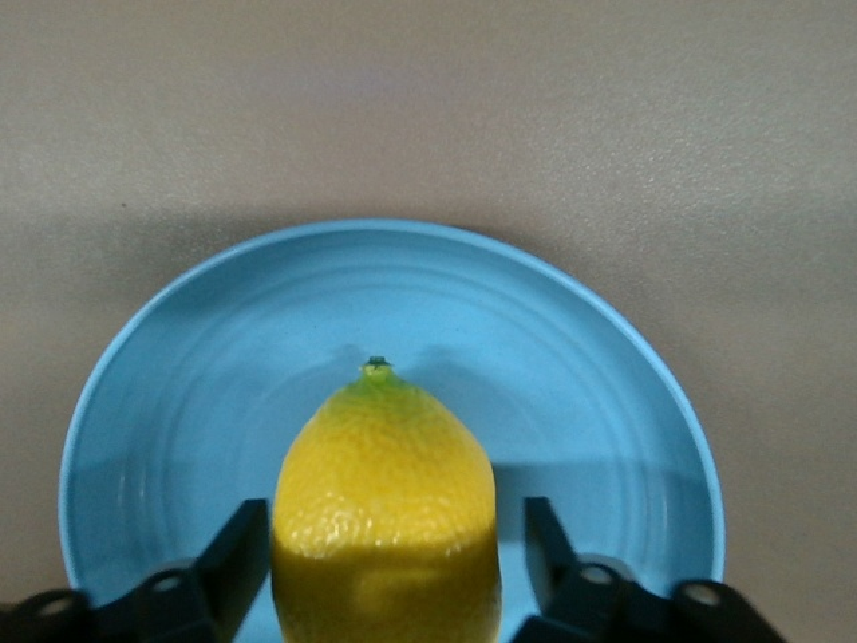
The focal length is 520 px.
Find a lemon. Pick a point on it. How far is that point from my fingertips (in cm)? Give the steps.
Where the fingertips would meet: pixel (397, 512), depth ≈ 16.4 cm
Lemon: pixel (386, 504), depth ≈ 11.3 cm
Ahead = object depth − fingertip depth = 11.3 − 16.4 = -5.1 cm
Right of the fingertips ≈ 0.1 cm
Down from the fingertips ≈ -2.0 cm
Distance = √(ahead² + right² + down²) = √((-5.1)² + 0.1² + (-2.0)²) = 5.5 cm
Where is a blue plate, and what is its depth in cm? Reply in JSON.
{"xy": [176, 363], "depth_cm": 16.0}
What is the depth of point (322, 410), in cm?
13.7
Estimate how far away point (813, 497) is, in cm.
16.8
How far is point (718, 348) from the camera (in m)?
0.161
